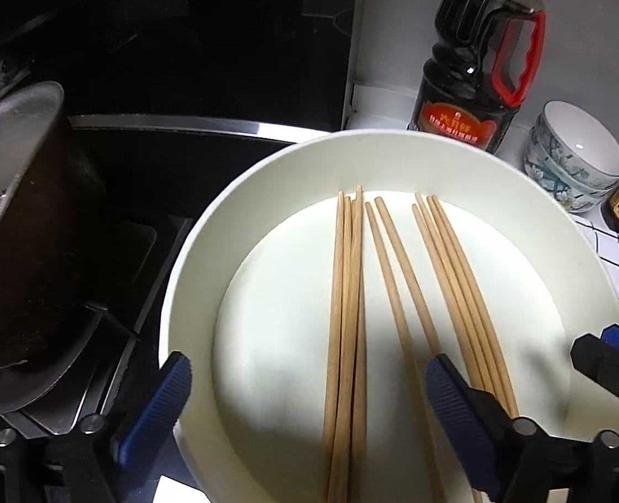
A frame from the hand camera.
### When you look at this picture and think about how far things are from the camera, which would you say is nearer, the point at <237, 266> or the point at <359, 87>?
point at <237, 266>

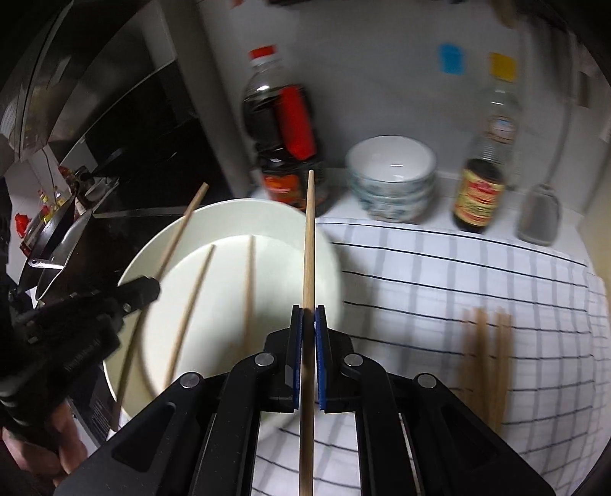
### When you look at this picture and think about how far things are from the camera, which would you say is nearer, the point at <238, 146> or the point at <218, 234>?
point at <218, 234>

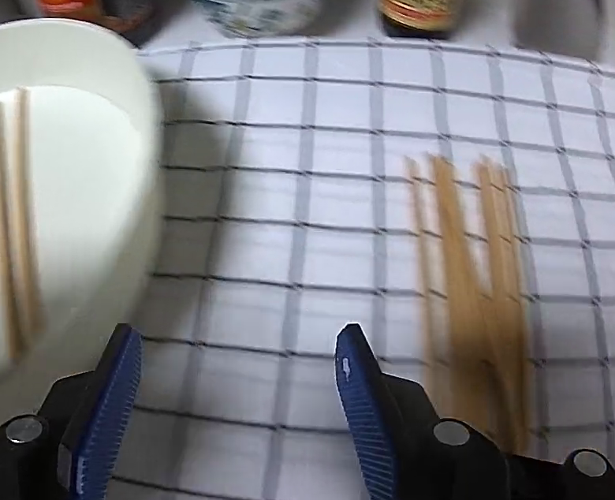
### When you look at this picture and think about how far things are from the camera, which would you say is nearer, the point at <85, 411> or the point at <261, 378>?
point at <85, 411>

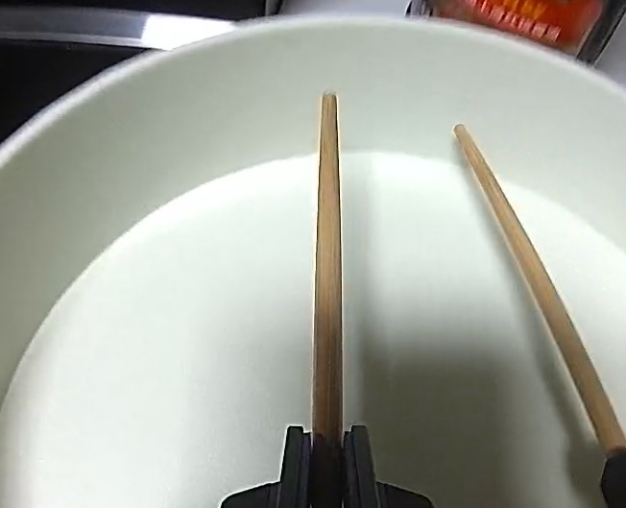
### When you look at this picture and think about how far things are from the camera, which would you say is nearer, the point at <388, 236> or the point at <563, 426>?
point at <563, 426>

